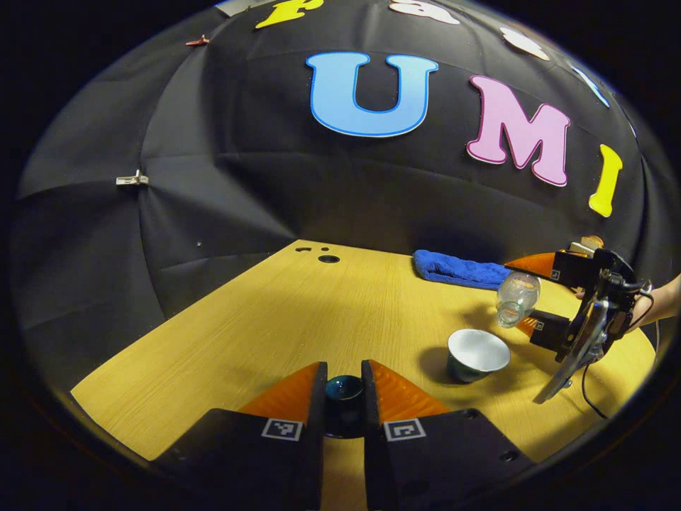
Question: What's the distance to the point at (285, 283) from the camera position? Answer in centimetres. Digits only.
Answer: 42.2

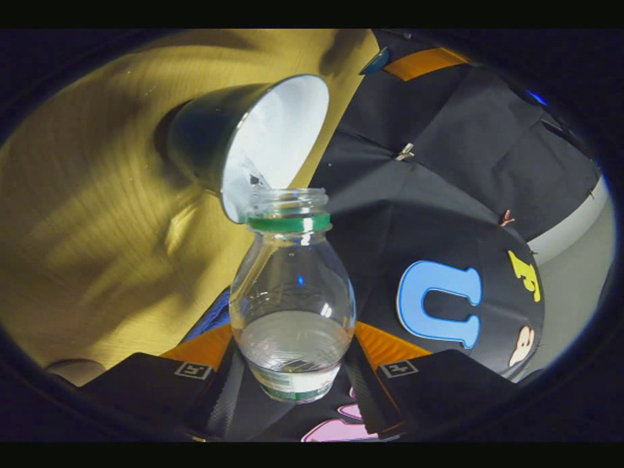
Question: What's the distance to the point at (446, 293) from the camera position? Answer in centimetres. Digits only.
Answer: 50.8

